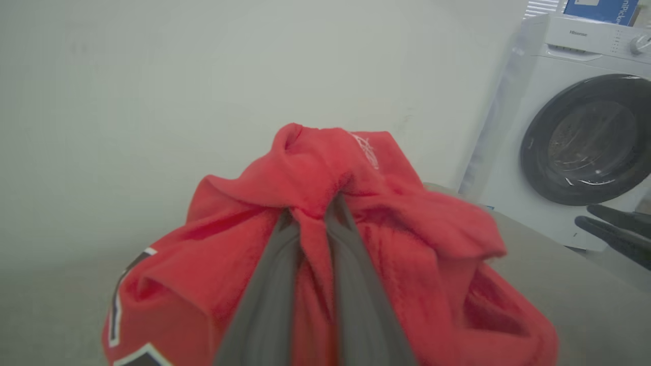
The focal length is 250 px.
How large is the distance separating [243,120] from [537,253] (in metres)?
0.59

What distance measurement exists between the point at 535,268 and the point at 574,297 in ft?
0.20

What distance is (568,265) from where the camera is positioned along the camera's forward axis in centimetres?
40.4

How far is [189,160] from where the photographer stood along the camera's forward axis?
46.4cm

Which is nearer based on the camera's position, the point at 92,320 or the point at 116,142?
the point at 92,320

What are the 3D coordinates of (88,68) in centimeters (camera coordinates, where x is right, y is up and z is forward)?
(-34.2, 15.6, 34.4)

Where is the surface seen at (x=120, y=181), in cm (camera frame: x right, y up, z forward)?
(-35.0, -1.2, 41.8)

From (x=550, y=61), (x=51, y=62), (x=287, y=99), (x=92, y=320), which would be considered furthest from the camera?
(x=550, y=61)

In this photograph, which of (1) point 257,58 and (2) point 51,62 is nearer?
(2) point 51,62

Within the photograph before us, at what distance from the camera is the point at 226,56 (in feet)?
1.41

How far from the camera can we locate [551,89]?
2.420ft

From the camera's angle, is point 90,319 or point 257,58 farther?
point 257,58

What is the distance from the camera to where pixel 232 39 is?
42.5cm

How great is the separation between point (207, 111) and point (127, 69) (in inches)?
5.03

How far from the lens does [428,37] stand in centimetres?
65.1

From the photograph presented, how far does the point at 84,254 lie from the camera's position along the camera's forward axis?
42.7 centimetres

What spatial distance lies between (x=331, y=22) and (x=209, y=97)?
0.29 meters

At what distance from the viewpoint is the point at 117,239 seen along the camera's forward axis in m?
0.45

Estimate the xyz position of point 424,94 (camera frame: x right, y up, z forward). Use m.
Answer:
(0.296, 0.236, 0.720)

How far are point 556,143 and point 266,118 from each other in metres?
0.97

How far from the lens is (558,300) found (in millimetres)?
325

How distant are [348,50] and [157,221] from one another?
20.92 inches

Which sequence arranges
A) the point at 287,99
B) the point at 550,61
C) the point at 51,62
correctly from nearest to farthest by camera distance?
the point at 51,62 → the point at 287,99 → the point at 550,61
